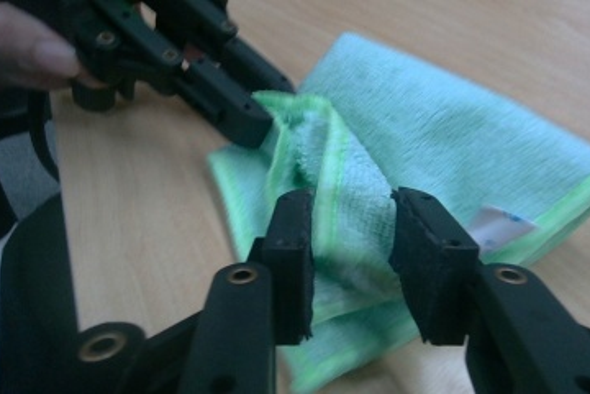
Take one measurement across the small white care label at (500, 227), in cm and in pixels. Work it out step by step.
True size ≈ 1.2 cm
Endpoints: (488, 205), (509, 242)
Apparent size = √((509 − 488)² + (242 − 205)²) = 43 px
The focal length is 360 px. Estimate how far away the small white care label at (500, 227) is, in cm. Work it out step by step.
Distance from the camera = focal length × true size ÷ apparent size = 360 × 1.2 ÷ 43 = 10.0 cm
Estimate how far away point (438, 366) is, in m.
0.113
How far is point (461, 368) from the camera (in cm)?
11.2
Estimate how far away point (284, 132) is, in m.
0.147
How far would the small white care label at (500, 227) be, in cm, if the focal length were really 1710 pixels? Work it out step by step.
Distance from the camera = focal length × true size ÷ apparent size = 1710 × 1.2 ÷ 43 = 47.7 cm
